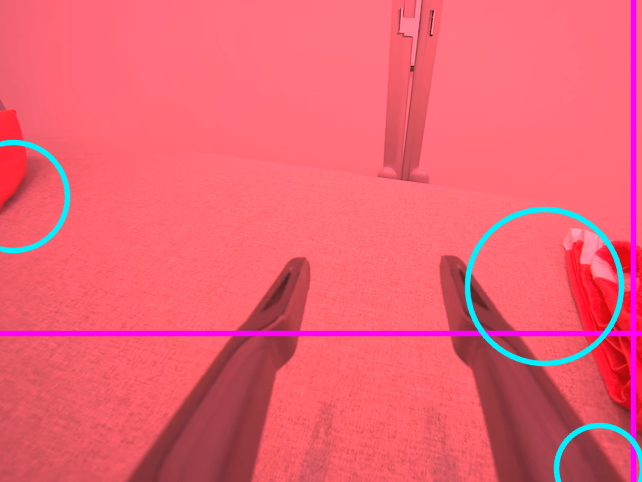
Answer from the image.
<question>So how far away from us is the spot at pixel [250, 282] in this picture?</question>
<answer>about 20.8 centimetres</answer>
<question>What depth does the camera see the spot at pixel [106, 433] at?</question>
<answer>about 14.4 centimetres</answer>
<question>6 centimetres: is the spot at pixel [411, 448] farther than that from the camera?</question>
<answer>yes</answer>
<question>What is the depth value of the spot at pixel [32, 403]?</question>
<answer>about 15.9 centimetres</answer>
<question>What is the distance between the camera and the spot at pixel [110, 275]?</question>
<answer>about 22.6 centimetres</answer>
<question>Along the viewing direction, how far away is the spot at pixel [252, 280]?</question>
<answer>about 20.9 centimetres</answer>
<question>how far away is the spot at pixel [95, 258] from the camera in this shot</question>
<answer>about 24.1 centimetres</answer>
